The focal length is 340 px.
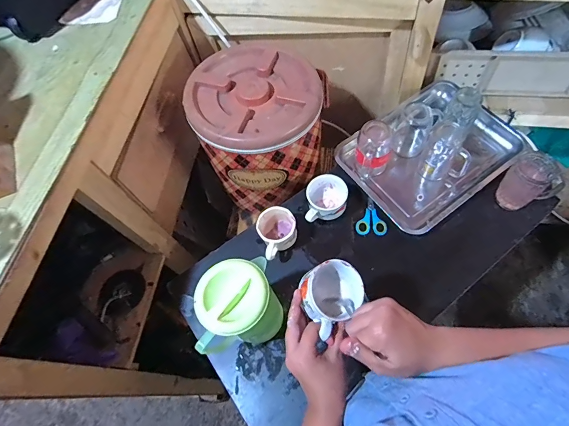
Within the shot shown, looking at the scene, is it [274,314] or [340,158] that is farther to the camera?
[340,158]

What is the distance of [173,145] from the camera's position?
0.813 metres

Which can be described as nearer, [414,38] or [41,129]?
[41,129]

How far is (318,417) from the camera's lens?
41.0 cm

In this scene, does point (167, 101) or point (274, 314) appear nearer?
point (274, 314)

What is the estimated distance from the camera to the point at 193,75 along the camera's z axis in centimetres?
70.8

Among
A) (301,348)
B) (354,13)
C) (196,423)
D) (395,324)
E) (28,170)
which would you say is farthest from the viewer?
(196,423)

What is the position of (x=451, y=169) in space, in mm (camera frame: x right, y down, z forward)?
(383, -100, 744)

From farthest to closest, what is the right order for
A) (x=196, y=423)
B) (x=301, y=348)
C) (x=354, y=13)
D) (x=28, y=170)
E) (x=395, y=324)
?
(x=196, y=423) > (x=354, y=13) > (x=28, y=170) > (x=301, y=348) > (x=395, y=324)

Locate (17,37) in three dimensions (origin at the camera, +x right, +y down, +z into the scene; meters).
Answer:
(-0.483, -0.322, 0.674)

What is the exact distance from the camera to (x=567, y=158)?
1.274m

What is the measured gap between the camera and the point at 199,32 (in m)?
0.838

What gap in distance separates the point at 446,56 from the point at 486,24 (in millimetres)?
265

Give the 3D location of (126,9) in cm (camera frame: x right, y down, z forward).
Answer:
(-30.0, -39.1, 68.7)

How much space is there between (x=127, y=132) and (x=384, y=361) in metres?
0.577

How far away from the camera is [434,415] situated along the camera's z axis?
0.852 feet

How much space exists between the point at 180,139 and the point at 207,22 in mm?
273

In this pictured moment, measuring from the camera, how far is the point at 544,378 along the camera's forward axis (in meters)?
0.243

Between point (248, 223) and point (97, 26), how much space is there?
1.659 feet

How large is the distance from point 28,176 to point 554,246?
5.625 ft

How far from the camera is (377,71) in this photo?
0.867 m

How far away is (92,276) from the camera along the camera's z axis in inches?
30.75

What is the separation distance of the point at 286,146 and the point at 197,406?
1.086 metres
